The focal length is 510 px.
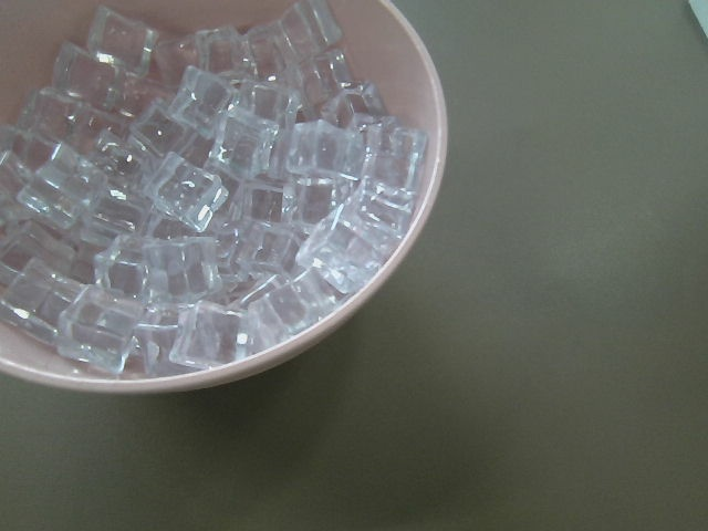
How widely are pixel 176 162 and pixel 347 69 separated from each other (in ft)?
0.292

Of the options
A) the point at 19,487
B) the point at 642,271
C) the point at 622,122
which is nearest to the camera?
the point at 19,487

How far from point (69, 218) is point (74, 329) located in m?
0.054

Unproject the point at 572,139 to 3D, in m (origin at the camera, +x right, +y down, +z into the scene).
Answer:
(0.132, -0.078, 0.311)

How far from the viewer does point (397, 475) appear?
0.758 ft

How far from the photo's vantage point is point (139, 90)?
0.247 meters

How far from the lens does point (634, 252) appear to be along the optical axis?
0.926 feet

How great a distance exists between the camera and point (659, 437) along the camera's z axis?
0.243 m

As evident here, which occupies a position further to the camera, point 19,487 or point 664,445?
point 664,445

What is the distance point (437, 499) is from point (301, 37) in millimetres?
218

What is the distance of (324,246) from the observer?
18.7cm

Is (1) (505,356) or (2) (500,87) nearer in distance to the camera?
(1) (505,356)

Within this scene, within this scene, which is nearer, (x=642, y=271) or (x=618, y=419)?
(x=618, y=419)

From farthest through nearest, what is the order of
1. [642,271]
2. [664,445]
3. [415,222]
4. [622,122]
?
[622,122] > [642,271] > [664,445] > [415,222]

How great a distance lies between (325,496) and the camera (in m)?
0.226

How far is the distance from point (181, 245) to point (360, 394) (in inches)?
4.19

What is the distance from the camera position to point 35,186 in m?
0.209

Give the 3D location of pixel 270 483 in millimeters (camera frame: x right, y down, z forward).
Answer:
(-37, 95, 227)

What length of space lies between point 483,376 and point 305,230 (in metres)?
0.114

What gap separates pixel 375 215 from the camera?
191 mm

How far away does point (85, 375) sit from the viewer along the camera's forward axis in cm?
18.6

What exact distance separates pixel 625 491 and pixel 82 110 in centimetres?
30.3

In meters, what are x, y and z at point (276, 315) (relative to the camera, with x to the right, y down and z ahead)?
(-0.028, 0.017, 0.181)
